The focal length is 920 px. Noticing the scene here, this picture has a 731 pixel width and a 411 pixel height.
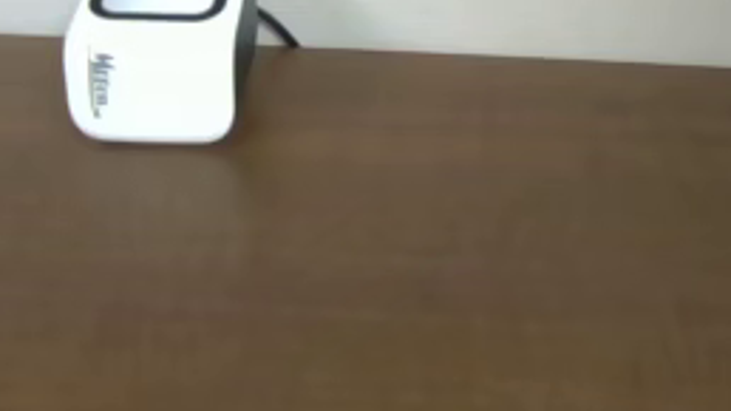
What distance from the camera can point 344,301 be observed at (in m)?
0.398

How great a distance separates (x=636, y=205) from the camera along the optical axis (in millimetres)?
458

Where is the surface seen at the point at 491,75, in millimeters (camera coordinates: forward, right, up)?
(595, 84, 85)

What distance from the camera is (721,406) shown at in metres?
0.340

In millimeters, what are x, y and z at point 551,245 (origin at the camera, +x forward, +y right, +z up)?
(430, 89, -19)

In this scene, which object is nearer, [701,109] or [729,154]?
[729,154]

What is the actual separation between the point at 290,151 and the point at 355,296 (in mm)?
134

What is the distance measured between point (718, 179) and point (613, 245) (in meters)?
0.093

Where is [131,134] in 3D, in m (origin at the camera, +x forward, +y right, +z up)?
(0.509, -0.125, 0.039)

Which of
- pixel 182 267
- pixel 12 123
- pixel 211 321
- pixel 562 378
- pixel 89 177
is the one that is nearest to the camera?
pixel 562 378

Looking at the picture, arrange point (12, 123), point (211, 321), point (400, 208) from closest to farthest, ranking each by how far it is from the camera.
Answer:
point (211, 321) < point (400, 208) < point (12, 123)

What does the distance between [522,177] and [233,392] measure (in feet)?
0.672

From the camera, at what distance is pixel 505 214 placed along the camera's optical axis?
1.492 feet

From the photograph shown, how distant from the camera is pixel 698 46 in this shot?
604 millimetres

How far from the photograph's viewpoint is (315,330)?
15.03 inches

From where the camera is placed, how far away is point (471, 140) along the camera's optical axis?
0.519 meters

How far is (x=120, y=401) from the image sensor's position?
1.153ft

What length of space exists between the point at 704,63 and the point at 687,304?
275 millimetres

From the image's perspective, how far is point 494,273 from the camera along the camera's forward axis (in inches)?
16.27

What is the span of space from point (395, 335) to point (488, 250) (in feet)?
0.244

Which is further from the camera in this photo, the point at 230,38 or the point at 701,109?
the point at 701,109

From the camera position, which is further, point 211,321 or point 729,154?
point 729,154

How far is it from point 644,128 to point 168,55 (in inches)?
10.68
